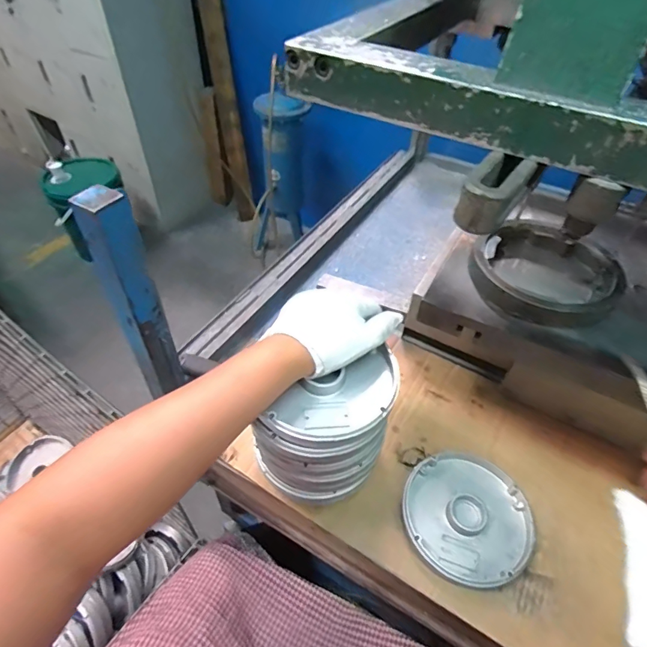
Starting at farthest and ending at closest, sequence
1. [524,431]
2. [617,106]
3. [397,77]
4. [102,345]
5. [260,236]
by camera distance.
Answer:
[260,236] → [102,345] → [524,431] → [397,77] → [617,106]

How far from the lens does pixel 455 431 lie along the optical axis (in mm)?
565

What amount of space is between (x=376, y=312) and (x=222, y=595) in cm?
47.7

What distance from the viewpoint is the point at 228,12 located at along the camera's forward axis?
1.765 m

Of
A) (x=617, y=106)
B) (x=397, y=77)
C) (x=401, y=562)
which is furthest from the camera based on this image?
(x=401, y=562)

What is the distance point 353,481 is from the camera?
44.9cm

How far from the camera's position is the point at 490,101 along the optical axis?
269 millimetres

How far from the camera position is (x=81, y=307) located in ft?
5.750

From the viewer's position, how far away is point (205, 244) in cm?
226.6

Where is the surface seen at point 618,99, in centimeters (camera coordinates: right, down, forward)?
(16.6, -12.6, 24.6)

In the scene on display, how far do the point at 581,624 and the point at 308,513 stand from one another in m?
0.291

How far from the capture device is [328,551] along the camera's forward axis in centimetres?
69.9

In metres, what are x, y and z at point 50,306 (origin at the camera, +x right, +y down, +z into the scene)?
(-1.070, -0.065, 1.710)

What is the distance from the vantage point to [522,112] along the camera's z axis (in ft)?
0.862

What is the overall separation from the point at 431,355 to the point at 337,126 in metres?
1.381

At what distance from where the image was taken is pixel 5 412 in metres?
1.197

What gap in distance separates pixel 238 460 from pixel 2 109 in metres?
2.467

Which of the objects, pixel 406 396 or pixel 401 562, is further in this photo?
pixel 406 396

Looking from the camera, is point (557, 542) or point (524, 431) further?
point (524, 431)

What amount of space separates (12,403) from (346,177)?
4.805 ft

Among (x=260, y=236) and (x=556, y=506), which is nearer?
(x=556, y=506)

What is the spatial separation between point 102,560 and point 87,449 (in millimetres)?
75

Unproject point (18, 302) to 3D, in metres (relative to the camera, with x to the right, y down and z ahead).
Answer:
(-1.162, -0.081, 1.663)
